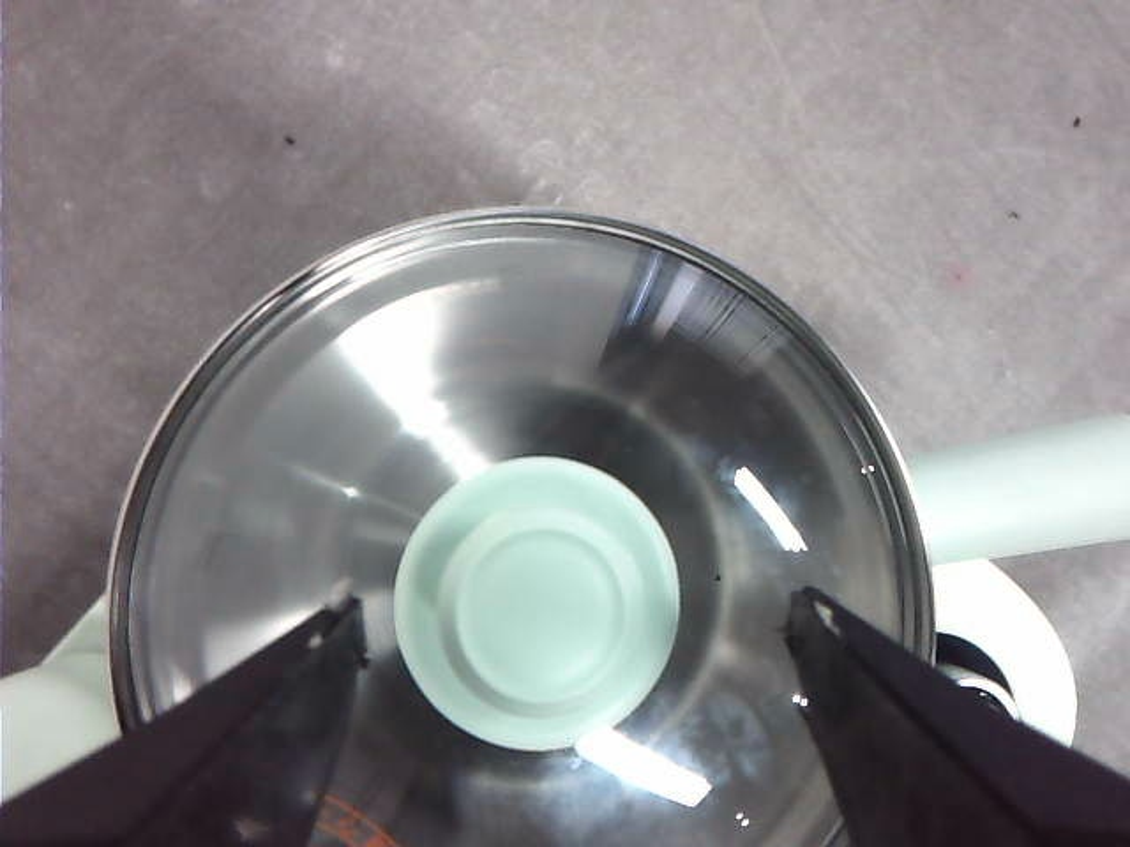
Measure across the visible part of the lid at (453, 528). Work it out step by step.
Physical size ≈ 15.8 cm
Opposite edges: (120, 530), (914, 526)
Size in the image = sqrt((914 - 120)^2 + (530 - 526)^2) = 794 px
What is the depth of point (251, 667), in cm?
9.7
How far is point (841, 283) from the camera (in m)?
0.326
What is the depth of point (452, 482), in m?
0.163
